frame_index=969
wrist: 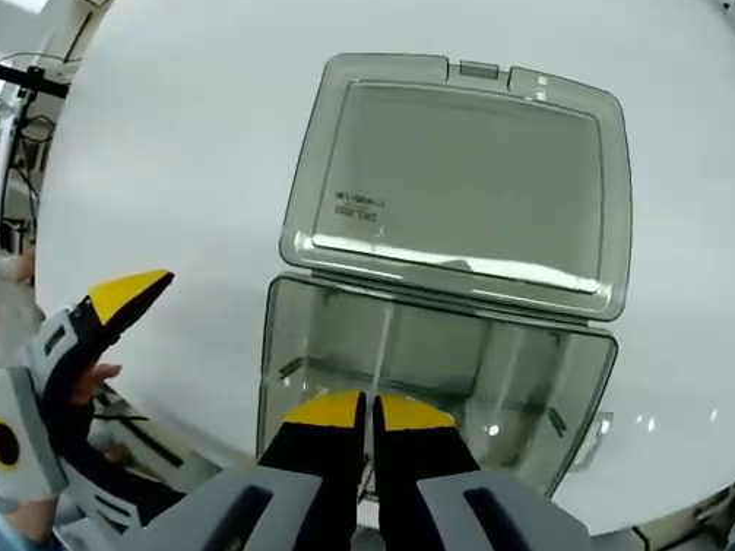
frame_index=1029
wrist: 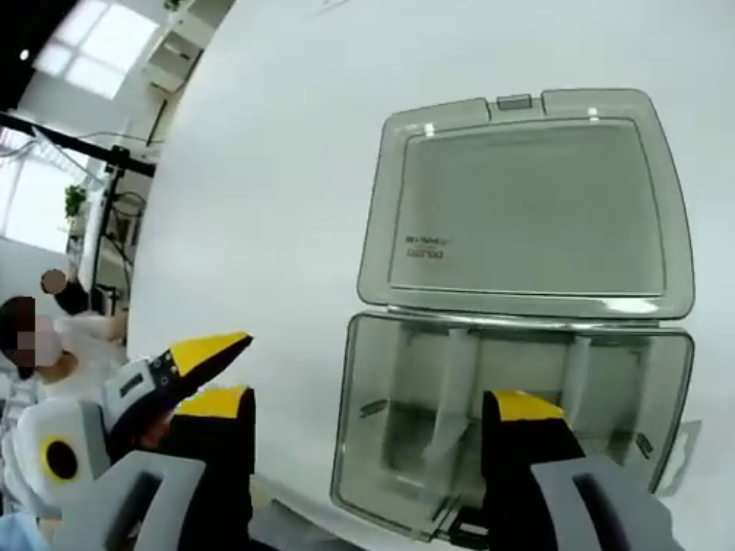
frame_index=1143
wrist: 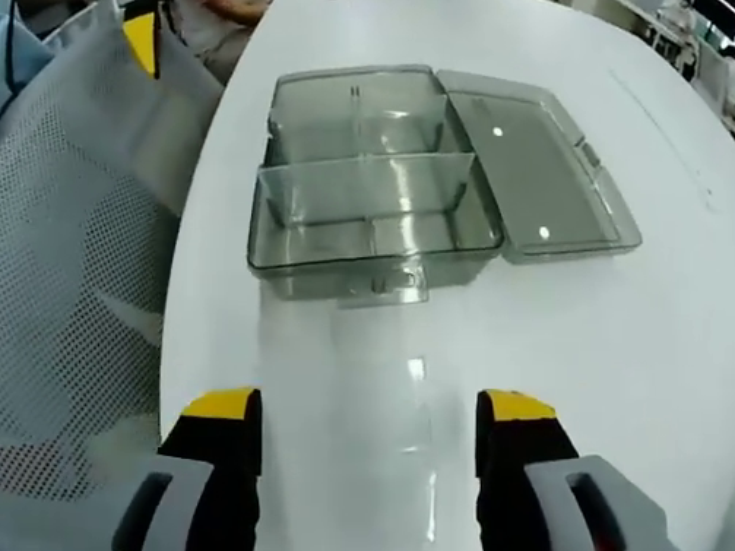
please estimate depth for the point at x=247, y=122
Roughly 9.3 inches from the viewpoint.
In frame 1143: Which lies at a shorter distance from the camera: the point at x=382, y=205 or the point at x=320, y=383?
The point at x=320, y=383, by the look of it.
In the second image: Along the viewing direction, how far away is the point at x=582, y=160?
That's 4.6 inches.
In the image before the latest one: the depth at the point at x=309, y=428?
Close to 8.5 inches.
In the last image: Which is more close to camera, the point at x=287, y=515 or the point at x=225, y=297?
Closer: the point at x=287, y=515
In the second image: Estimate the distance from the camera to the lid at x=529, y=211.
That's 5.1 inches.
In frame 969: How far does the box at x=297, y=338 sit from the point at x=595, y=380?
Approximately 6.1 inches.
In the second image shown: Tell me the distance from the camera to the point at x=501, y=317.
I'd say 4.8 inches.
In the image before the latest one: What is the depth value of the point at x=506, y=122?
I'd estimate 5.5 inches.
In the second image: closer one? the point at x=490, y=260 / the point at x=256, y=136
The closer one is the point at x=490, y=260.
